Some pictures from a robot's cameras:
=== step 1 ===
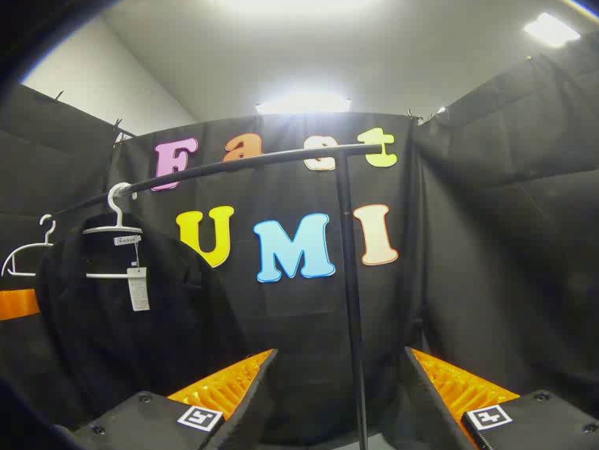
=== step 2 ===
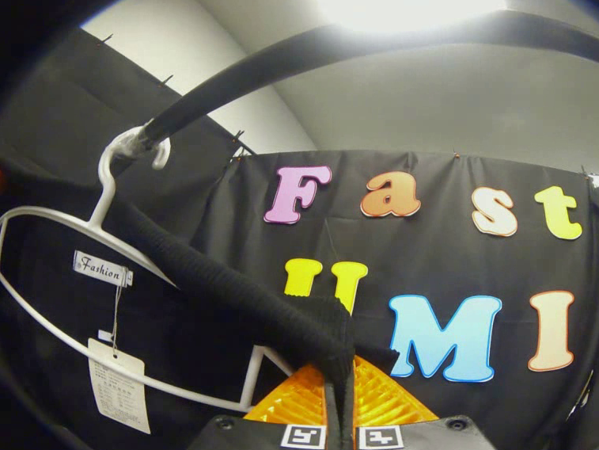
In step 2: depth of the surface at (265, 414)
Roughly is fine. Approx. 7 centimetres.
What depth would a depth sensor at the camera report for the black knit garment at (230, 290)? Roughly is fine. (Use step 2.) Approx. 13 centimetres.
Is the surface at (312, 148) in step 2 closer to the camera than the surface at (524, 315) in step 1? No.
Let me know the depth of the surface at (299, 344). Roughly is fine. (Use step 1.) Approx. 99 centimetres.
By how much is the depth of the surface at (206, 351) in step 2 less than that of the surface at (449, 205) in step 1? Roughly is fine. 78 centimetres.
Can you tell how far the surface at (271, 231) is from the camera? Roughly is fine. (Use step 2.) Approx. 101 centimetres.
